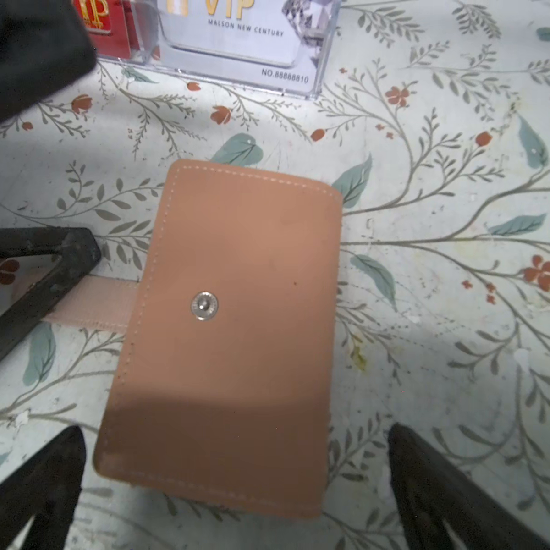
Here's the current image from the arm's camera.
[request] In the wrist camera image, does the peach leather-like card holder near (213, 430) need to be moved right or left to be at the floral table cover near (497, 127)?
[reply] Right
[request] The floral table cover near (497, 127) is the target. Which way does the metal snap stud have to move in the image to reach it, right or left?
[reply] Right
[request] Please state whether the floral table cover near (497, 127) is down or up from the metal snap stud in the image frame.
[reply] Up
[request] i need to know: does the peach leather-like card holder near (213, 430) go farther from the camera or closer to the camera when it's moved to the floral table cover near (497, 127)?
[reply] Farther
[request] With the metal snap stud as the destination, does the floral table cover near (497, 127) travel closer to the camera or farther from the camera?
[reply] Closer
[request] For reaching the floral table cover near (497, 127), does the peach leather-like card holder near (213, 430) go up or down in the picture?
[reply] Up
